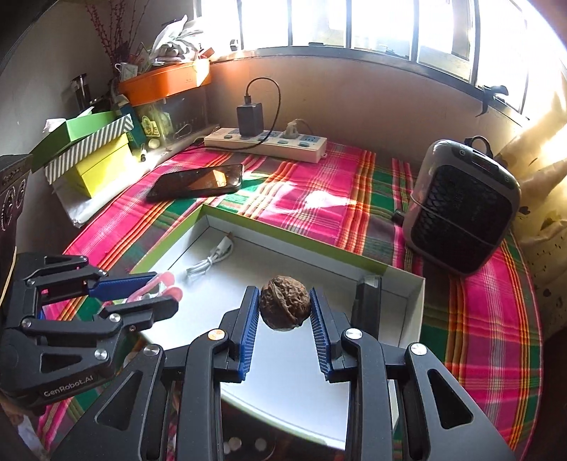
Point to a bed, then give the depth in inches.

Not in frame.

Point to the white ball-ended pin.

Can't see any white ball-ended pin.

